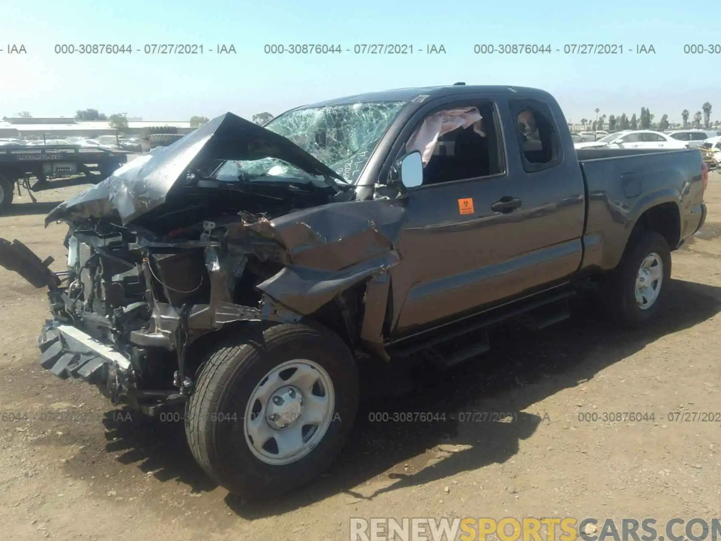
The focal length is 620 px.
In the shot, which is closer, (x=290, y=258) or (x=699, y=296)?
(x=290, y=258)

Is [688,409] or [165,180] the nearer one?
[165,180]

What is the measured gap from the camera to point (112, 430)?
3.92m

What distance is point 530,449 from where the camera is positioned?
360 cm

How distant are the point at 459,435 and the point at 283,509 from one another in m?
1.21

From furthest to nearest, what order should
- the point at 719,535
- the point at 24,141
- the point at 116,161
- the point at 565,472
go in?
the point at 24,141 → the point at 116,161 → the point at 565,472 → the point at 719,535

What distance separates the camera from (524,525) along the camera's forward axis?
2948mm

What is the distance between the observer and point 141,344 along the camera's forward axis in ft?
10.4

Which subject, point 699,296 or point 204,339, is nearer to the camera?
point 204,339

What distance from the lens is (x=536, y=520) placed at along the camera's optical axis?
2983mm

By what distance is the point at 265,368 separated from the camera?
303cm

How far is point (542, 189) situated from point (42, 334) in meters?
3.48

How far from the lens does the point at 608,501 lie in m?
3.10

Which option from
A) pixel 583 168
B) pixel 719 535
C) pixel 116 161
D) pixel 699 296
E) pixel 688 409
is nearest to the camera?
pixel 719 535

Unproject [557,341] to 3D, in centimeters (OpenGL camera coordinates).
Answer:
(169, -61, -531)

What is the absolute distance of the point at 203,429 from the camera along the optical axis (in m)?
2.94

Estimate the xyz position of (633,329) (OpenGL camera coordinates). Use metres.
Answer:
(2.42, -0.52, -5.50)

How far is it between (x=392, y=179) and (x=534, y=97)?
178 centimetres

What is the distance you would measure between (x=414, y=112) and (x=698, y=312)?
12.7 ft

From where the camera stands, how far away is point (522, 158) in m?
4.29

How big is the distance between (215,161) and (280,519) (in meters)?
1.86

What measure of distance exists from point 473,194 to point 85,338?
2.51 metres

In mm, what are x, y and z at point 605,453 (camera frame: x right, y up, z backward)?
(1396, -1043, -3540)
